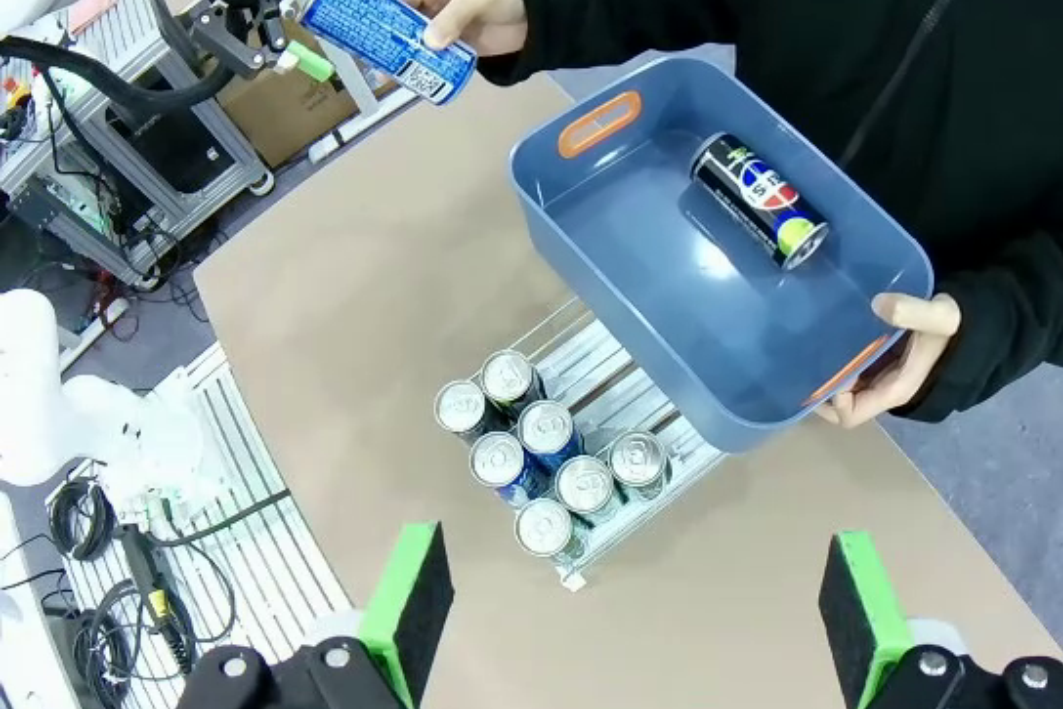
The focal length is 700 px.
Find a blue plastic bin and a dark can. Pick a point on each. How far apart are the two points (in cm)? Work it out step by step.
Blue plastic bin: at (749, 340), depth ≈ 53.0 cm
Dark can: at (727, 166), depth ≈ 53.1 cm
Offset across the image ≈ 13.6 cm
Depth offset = 53.1 − 53.0 = 0.1 cm
Distance = √(offset across the image² + depth offset²) = √(13.6² + 0.1²) = 13.6 cm
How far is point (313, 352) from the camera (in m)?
0.842
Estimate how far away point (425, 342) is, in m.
0.835
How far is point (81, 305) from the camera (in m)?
1.912
